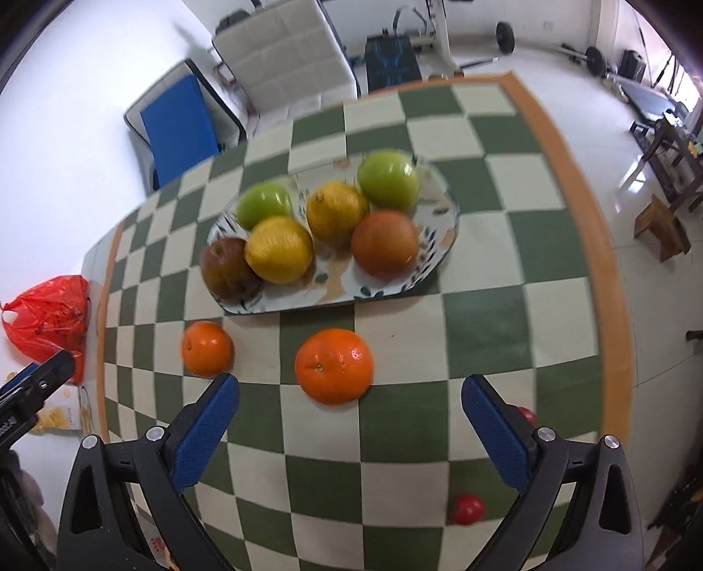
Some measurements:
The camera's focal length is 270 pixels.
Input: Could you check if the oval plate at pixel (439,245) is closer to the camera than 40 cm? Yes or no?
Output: Yes
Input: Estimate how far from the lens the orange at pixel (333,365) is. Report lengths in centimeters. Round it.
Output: 20
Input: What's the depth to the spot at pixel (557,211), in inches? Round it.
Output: 8
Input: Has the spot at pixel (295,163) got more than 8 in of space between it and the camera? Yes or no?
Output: Yes
